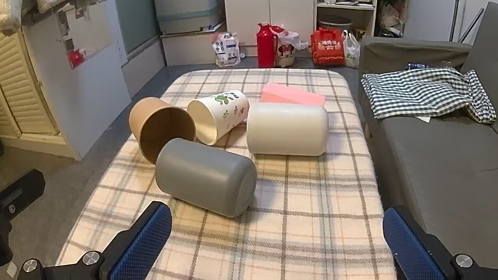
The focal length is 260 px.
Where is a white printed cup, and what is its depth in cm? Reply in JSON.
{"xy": [220, 116], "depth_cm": 34.9}
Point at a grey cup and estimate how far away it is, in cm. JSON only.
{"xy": [206, 178], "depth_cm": 24.2}
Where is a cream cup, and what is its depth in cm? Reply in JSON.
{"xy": [286, 130], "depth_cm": 31.5}
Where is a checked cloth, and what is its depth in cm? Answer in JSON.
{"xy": [426, 94], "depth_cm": 81.0}
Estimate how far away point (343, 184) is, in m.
0.310
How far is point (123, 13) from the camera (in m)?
1.375
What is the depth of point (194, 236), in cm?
25.4
